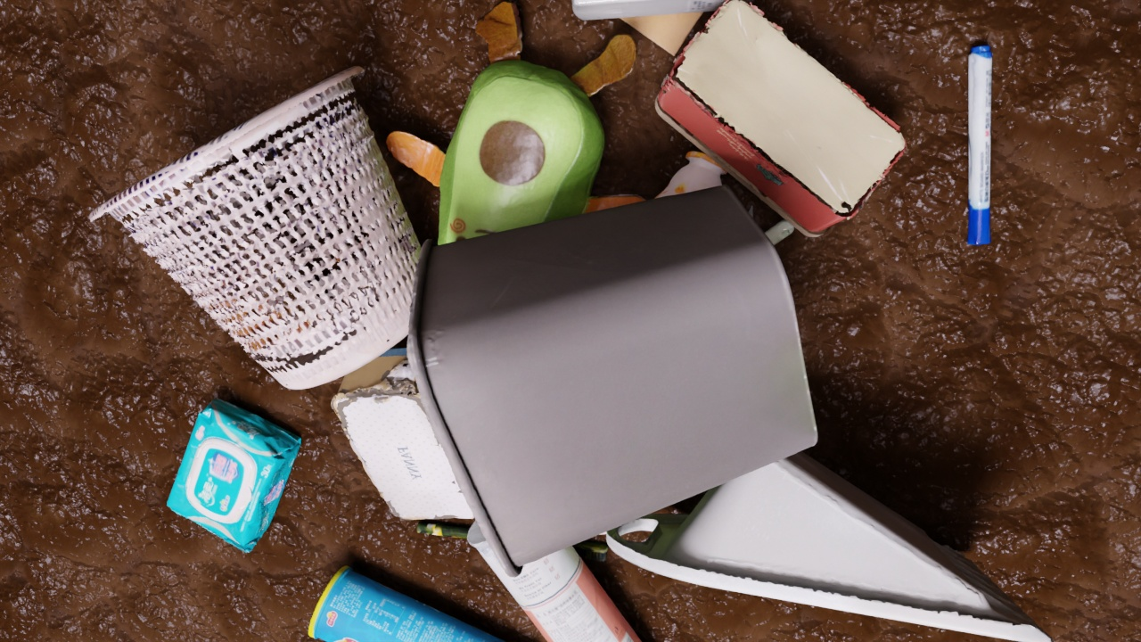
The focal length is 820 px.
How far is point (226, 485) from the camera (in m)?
0.769
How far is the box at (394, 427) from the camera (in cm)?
70.5
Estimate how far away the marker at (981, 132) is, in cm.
61.4
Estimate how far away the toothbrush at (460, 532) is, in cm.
77.3
